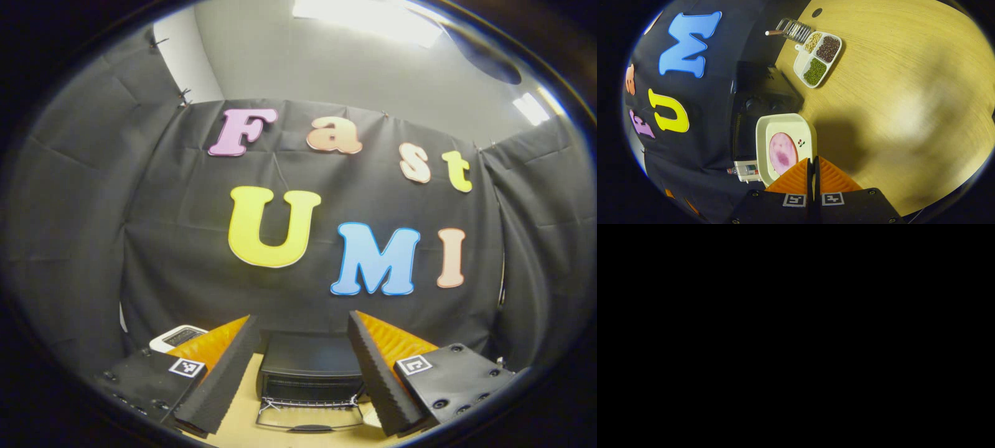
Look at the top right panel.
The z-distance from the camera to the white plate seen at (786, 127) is 0.202 metres.
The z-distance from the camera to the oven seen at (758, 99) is 0.286 metres.
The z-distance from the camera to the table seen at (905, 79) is 0.131 metres.
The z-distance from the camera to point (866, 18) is 0.171 metres.
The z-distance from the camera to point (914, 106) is 0.122 metres.
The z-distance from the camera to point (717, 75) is 0.491 metres.
